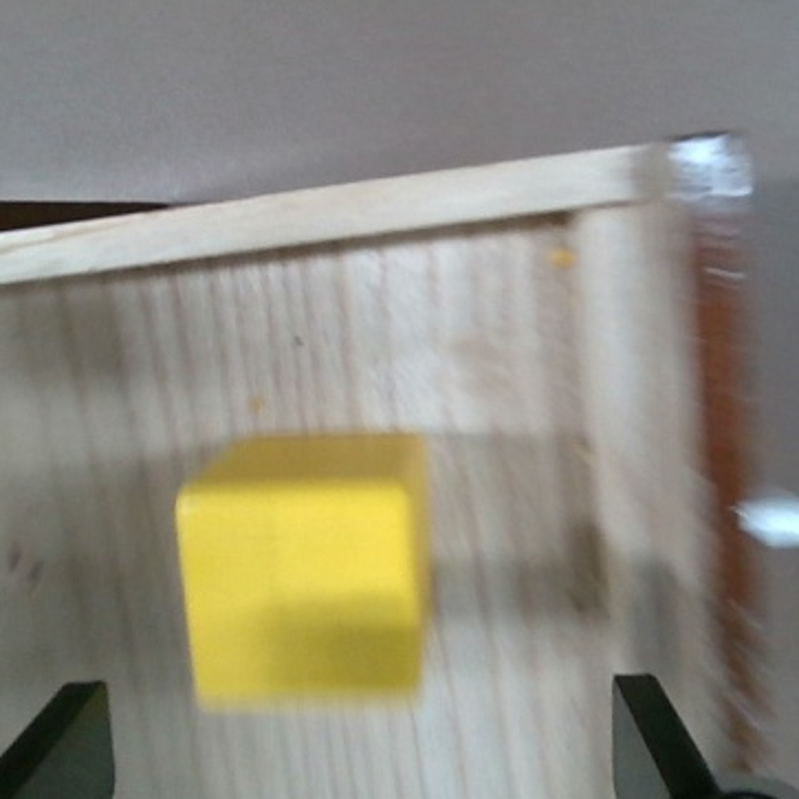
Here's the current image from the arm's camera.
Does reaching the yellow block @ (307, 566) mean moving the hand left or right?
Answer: left
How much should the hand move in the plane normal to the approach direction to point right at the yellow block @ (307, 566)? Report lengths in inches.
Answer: 0.4 left / 0.9 up
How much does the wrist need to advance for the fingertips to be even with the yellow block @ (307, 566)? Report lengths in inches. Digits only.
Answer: 0.3
